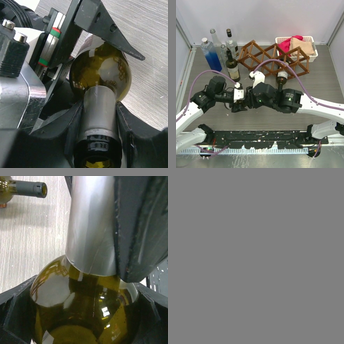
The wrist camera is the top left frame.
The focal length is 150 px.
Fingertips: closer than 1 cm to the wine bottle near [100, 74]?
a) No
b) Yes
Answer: a)
